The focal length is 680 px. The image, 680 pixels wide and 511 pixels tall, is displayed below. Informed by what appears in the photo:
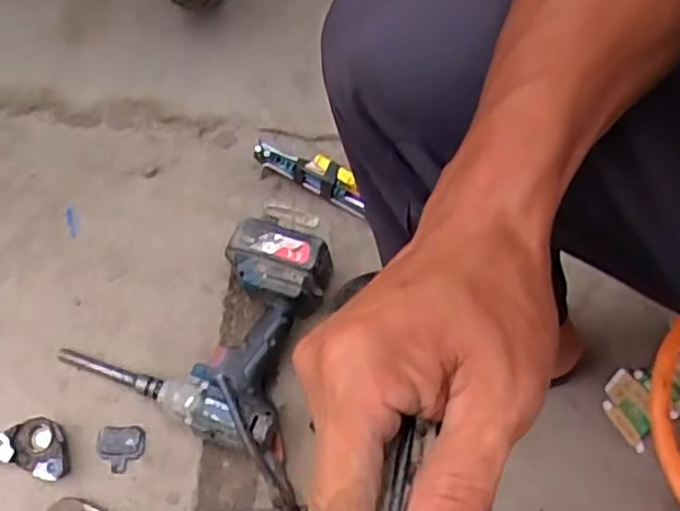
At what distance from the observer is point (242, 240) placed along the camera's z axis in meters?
0.759

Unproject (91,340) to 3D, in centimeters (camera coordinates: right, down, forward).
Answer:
(-29.0, 9.9, 78.3)

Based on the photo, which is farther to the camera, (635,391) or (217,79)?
(217,79)

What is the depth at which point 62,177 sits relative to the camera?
0.840m

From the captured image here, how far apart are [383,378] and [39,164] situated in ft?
2.511

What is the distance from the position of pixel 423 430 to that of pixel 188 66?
82.7 centimetres

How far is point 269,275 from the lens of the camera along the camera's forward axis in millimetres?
739

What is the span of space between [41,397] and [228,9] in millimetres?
545

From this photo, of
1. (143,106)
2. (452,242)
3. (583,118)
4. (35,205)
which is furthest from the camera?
(143,106)

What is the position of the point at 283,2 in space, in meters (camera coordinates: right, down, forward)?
(-0.084, -0.377, 1.011)

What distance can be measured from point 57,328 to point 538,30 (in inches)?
26.07

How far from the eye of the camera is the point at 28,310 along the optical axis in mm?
787

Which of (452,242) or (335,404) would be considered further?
(452,242)

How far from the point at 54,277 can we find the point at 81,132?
0.212 metres

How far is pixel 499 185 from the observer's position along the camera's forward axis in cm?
25.5

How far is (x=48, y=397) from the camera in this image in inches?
29.17

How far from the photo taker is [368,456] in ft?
0.689

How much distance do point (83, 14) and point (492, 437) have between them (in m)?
0.979

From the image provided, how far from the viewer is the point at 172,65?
35.87 inches

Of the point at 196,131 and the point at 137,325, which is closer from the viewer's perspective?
the point at 137,325

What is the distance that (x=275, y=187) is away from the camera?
868mm

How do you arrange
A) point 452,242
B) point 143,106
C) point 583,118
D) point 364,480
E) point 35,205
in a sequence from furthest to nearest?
point 143,106
point 35,205
point 583,118
point 452,242
point 364,480

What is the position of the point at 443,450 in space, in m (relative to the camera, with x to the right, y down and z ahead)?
(0.032, 0.061, 0.213)
